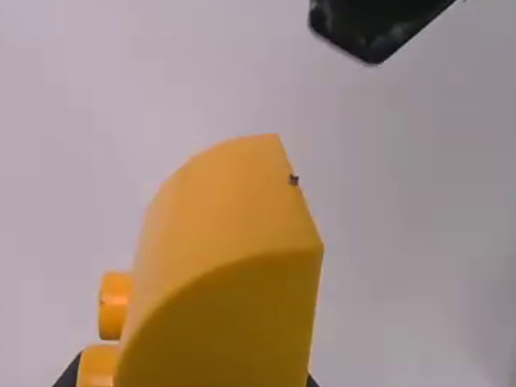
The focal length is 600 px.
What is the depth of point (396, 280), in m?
0.217
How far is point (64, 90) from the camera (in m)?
0.313
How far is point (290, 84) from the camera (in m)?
0.269
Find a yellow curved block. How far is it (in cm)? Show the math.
Pixel: (211, 374)
Endpoints: (126, 319), (310, 343)
Size in pixels = sqrt((310 - 126)^2 + (343 - 319)^2) = 186 px
Actual size ≈ 2.1 cm
Distance from the camera = focal length * actual size / size in pixels = 600 * 2.1 / 186 = 6.8 cm
